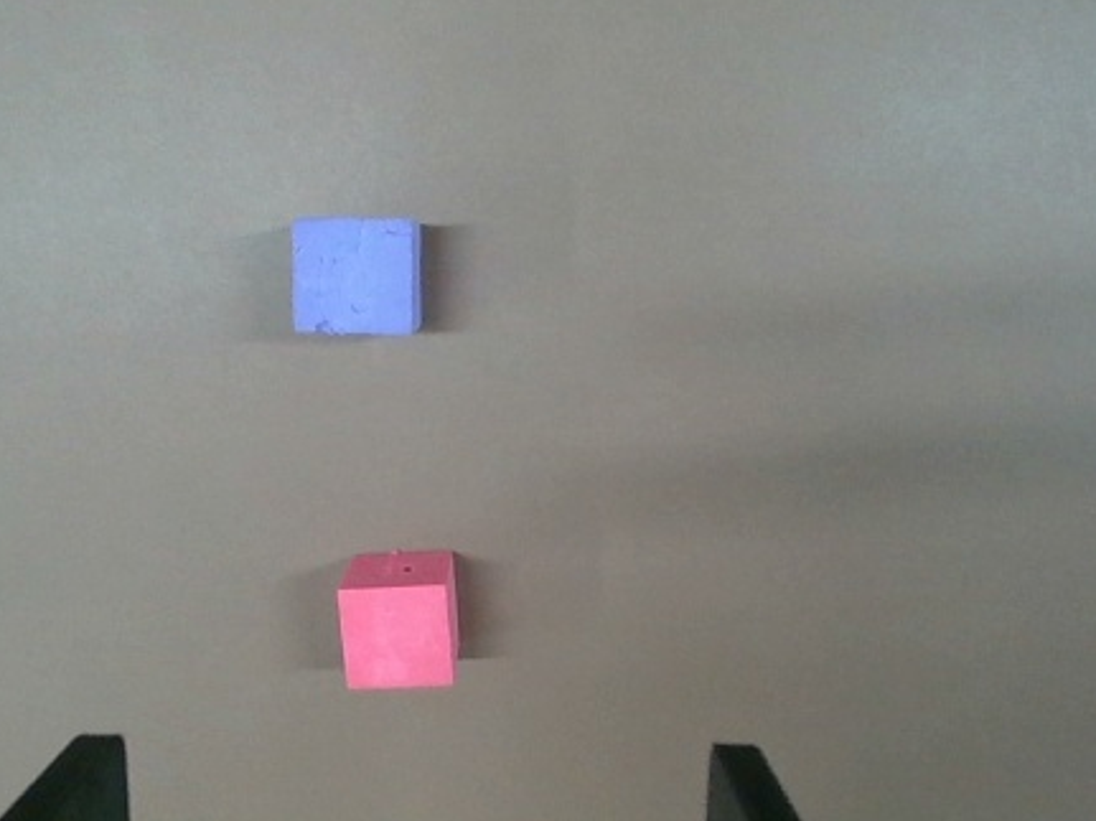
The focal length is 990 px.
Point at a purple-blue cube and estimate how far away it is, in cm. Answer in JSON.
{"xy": [357, 265], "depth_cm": 50.4}
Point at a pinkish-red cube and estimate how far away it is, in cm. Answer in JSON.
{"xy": [397, 596], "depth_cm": 53.7}
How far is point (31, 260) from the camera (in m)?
0.565
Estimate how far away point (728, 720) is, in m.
0.606
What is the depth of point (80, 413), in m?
0.581
